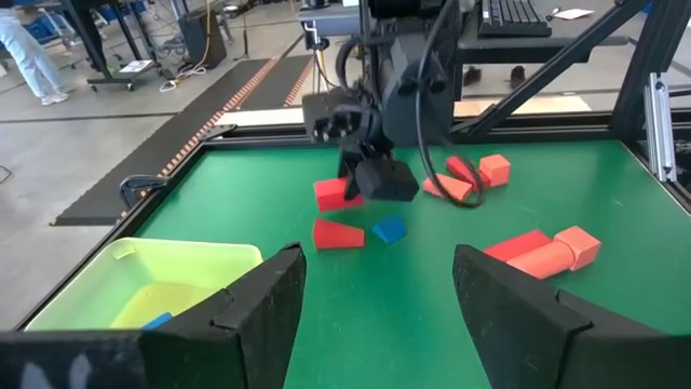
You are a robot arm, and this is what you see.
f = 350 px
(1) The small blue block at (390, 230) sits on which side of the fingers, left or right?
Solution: Right.
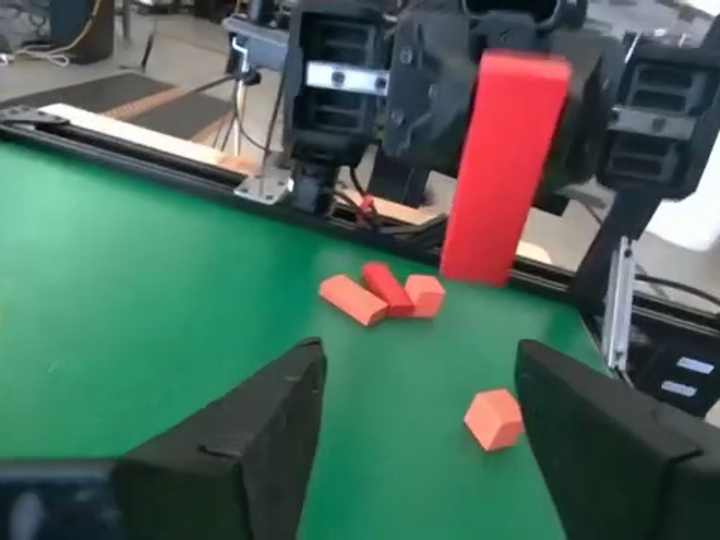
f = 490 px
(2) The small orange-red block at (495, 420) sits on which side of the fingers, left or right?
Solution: Right.
